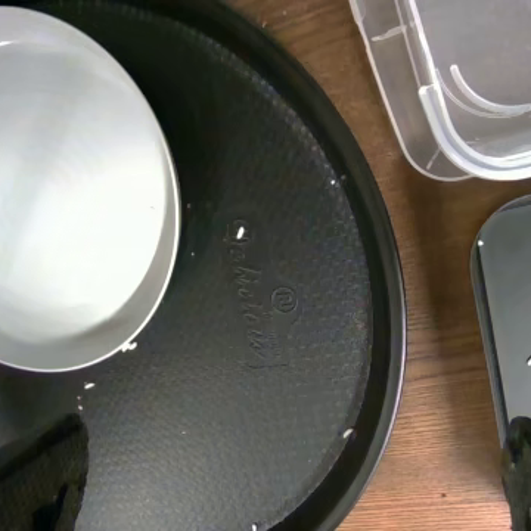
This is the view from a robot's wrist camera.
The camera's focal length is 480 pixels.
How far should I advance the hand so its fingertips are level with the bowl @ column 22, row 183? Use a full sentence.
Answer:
In the pointing direction, the distance still to close between the jaws and the bowl is 7.4 in.
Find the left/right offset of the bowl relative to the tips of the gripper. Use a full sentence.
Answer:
The arm's lateral step to align the jaws with the bowl is 6.0 in left.
